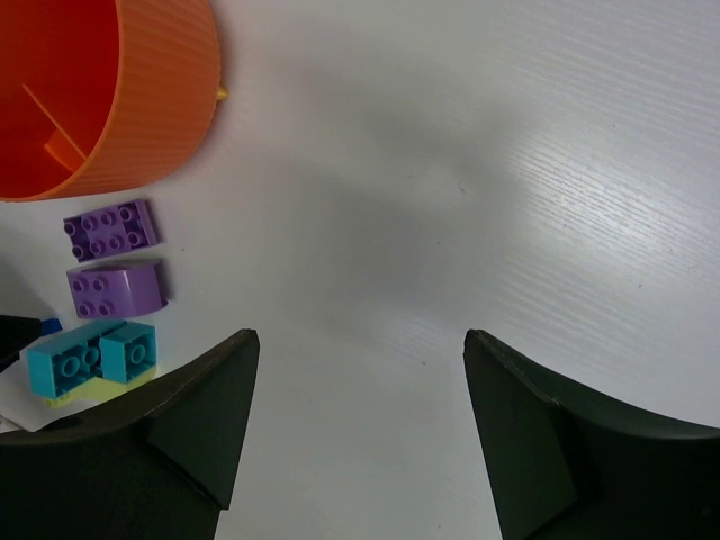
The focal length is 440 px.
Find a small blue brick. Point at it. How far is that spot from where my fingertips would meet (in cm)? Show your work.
Where the fingertips would meet: at (359, 339), depth ~ 14.9 cm
Small blue brick: at (128, 349), depth ~ 30.4 cm
Ahead = object depth - fingertip depth = 30.4 - 14.9 = 15.5 cm
Right of the fingertips ~ -16.3 cm
Down from the fingertips ~ 2.9 cm
Distance = sqrt(ahead**2 + right**2 + down**2) = sqrt(15.5**2 + (-16.3)**2 + 2.9**2) = 22.7 cm
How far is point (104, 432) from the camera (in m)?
0.067
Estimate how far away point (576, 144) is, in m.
0.224
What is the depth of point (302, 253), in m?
0.277
